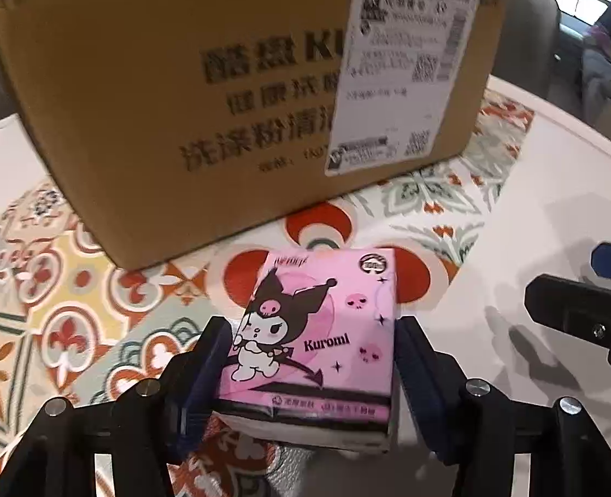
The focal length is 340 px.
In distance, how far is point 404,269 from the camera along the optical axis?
15.7 centimetres

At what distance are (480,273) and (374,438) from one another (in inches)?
4.19

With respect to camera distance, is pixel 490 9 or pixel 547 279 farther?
pixel 490 9

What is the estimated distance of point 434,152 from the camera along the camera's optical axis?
19.0 cm

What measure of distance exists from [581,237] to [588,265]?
0.023 m

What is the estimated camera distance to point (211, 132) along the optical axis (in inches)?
4.62

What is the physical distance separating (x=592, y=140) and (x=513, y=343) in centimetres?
27.1

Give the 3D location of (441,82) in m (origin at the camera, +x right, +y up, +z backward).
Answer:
(0.069, 0.084, -0.147)

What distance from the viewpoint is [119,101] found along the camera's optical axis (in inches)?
3.58

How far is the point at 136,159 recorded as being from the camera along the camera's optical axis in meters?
0.110

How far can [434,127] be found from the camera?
0.560ft

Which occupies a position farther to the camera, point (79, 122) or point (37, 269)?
point (37, 269)

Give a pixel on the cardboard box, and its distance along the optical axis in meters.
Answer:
(228, 73), 0.102 meters

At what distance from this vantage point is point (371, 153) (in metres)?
0.166

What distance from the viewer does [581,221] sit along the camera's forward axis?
0.173 meters

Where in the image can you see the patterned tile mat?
(15, 303)

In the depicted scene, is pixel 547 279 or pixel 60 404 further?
pixel 547 279

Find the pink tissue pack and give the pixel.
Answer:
[316,335]

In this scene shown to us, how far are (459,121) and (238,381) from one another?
183 millimetres

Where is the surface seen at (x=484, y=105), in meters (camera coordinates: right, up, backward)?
(0.167, 0.133, -0.261)
